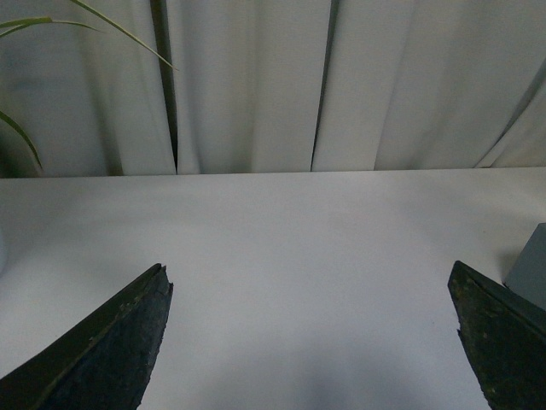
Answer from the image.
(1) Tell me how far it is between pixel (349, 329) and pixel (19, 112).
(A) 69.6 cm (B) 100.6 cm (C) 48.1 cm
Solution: (C)
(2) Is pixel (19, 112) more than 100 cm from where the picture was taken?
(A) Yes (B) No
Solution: (B)
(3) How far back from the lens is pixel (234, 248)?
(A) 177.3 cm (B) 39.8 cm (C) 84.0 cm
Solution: (B)
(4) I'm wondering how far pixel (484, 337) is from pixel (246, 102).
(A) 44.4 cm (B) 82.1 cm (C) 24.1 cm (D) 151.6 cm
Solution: (A)
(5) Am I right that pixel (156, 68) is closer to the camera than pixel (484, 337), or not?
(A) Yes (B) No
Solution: (B)
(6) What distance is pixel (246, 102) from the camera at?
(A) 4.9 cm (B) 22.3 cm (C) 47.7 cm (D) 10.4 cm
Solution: (C)
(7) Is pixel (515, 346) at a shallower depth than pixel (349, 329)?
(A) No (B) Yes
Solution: (B)
